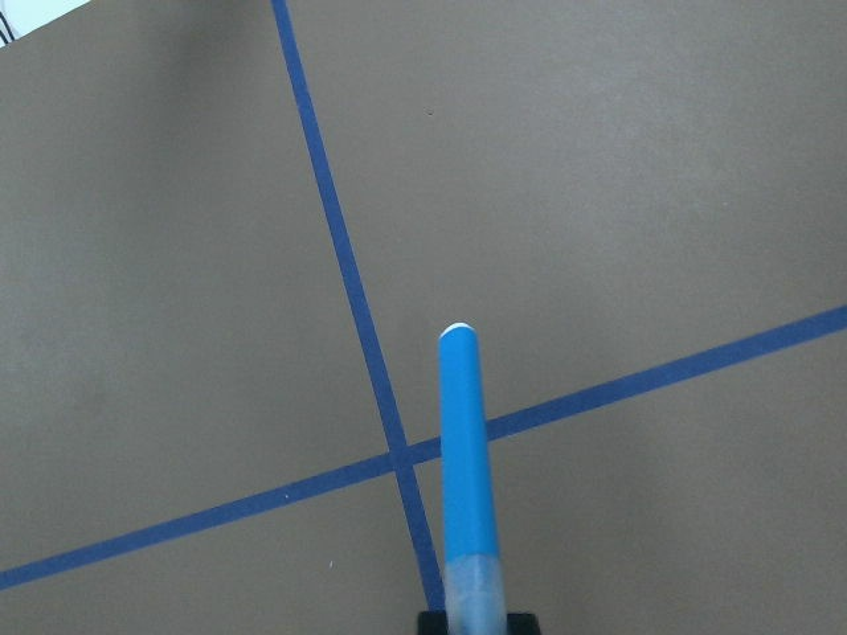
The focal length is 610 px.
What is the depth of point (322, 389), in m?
0.339
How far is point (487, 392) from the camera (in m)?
0.313
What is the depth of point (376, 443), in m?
0.323
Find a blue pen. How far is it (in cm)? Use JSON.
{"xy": [471, 572], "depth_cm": 16.2}
